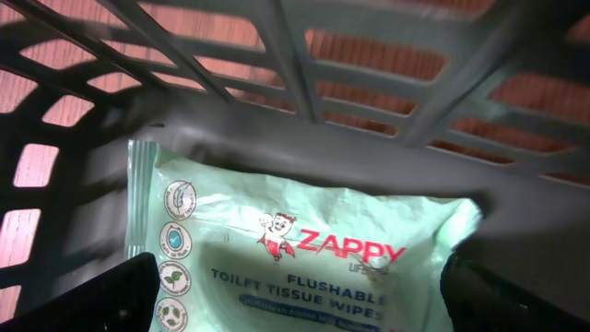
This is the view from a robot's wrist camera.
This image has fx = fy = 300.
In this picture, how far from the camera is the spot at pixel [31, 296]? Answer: 138 mm
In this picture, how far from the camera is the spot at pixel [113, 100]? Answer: 132 mm
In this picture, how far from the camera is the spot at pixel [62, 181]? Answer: 137 mm
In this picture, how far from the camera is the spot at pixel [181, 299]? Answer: 112 mm
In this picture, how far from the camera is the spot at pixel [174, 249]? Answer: 110 mm
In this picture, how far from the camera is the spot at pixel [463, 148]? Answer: 106 mm
